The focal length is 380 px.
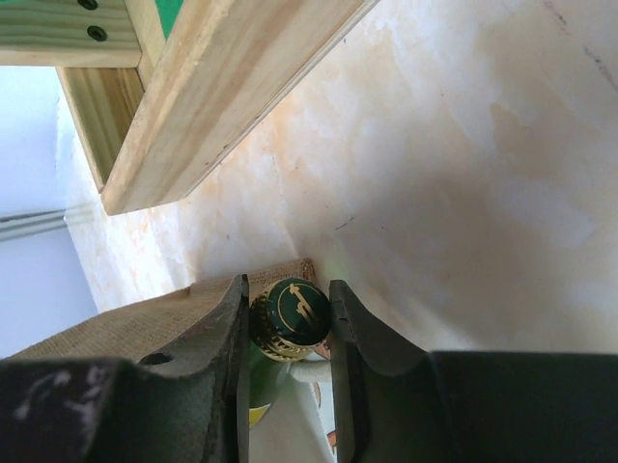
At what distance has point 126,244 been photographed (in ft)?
1.413

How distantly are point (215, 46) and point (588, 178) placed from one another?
106 millimetres

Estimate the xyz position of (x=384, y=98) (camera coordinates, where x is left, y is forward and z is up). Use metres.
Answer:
(-0.025, 0.127, 0.046)

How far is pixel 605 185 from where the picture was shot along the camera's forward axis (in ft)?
0.287

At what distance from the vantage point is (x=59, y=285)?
2.526ft

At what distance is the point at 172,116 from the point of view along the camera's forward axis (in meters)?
0.144

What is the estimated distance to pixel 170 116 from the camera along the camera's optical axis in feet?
0.469

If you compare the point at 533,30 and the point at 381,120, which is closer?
the point at 533,30

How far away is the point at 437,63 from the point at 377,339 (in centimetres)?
8.1

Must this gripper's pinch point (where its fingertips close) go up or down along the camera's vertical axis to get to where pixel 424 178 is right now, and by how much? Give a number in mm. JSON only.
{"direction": "up", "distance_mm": 38}

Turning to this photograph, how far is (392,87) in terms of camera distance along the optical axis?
0.404ft

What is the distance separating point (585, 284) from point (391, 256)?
2.41 inches

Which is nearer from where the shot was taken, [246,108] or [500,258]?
[500,258]

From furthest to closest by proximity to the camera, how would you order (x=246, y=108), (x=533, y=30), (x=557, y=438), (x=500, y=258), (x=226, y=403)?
(x=246, y=108) > (x=500, y=258) > (x=533, y=30) > (x=226, y=403) > (x=557, y=438)

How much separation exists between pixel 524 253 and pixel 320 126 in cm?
8.8

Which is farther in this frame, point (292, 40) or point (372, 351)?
point (292, 40)

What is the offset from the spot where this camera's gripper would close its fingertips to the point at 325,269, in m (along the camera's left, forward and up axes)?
(-0.011, 0.024, 0.004)

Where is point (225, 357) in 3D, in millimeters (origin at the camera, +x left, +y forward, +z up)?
(16, 74, -24)

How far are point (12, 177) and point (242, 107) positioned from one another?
0.641 metres

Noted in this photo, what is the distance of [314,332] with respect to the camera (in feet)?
0.415

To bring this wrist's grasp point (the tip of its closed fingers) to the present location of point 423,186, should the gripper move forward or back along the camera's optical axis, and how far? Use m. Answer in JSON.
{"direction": "back", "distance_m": 0.025}

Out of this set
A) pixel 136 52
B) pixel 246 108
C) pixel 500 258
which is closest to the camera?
pixel 500 258

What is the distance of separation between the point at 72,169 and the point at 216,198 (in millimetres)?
450

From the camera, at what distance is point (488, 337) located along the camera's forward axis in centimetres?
12.1

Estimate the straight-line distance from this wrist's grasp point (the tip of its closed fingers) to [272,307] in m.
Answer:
0.025

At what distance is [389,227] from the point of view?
0.139 meters

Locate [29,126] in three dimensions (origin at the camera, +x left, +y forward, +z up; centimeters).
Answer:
(37.9, 50.7, 14.6)
